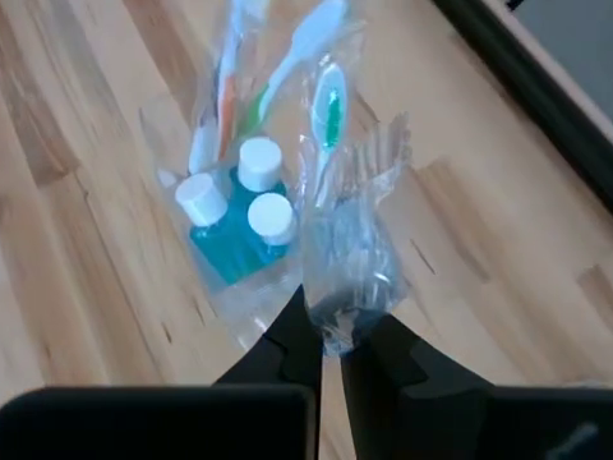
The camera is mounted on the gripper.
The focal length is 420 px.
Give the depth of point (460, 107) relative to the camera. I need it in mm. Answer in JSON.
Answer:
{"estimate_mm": 322}
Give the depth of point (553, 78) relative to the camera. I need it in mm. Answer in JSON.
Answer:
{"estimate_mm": 304}
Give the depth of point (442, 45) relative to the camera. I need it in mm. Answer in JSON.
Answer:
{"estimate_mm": 338}
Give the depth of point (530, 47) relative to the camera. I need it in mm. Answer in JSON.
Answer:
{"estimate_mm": 314}
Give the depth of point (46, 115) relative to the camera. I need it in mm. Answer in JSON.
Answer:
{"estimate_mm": 344}
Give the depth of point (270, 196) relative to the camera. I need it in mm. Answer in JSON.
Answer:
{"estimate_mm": 208}
